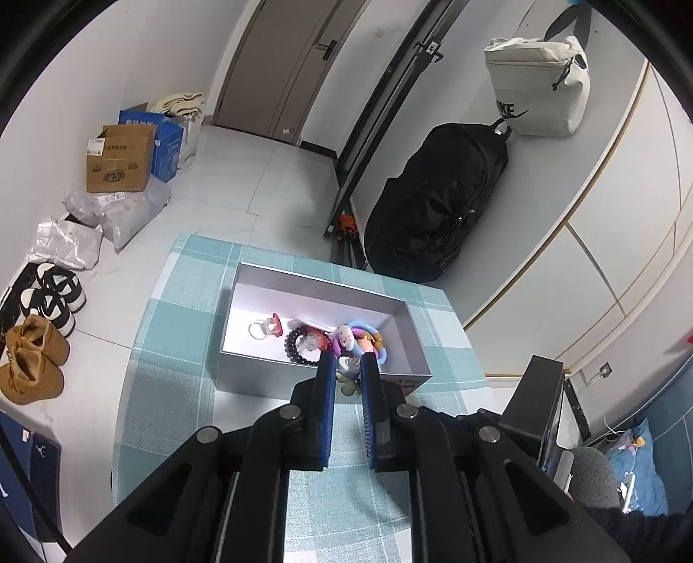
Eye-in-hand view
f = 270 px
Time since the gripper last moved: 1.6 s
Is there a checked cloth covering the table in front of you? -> Yes, there is.
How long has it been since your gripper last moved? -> 1.6 seconds
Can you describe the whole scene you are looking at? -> A gripper is held over a table with a teal and white checked cloth, where an open grey box contains small trinkets. Shoes, cardboard boxes and plastic bags sit along the left wall of a white-tiled room. Bags hang on the right, and a grey-brown door is at the back.
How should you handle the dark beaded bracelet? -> Grip it gently and avoid pulling hard.
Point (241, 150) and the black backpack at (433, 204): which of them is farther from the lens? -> Point (241, 150)
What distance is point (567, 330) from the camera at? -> Approx. 72.2 centimetres
